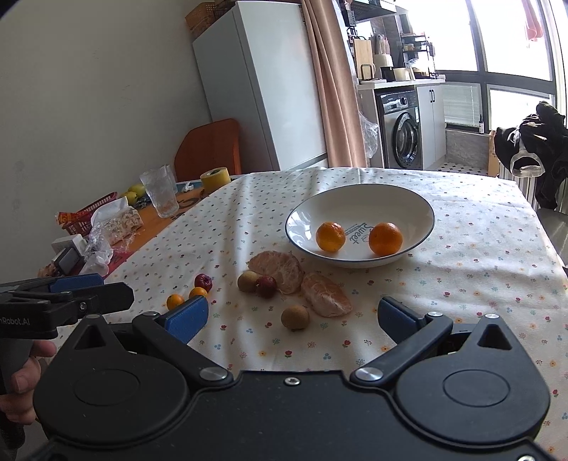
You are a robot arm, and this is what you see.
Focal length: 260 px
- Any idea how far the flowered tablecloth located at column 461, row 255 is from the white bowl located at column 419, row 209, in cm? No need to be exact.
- 10 cm
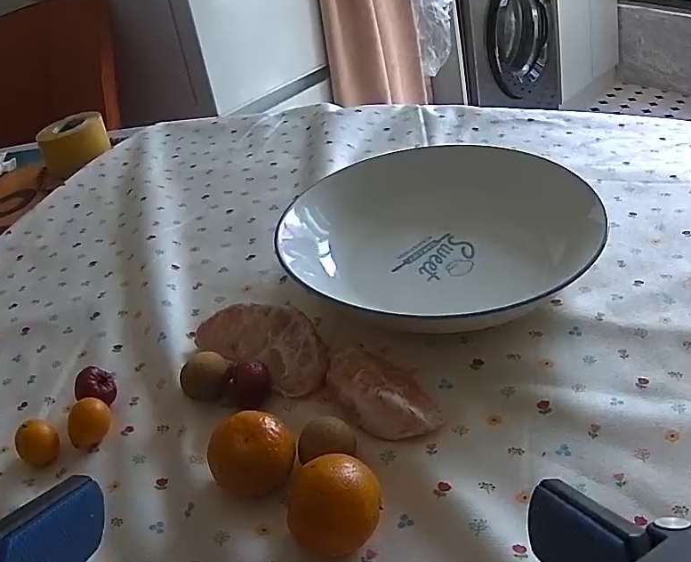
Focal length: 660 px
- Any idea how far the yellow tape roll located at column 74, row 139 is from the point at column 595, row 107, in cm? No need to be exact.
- 229 cm
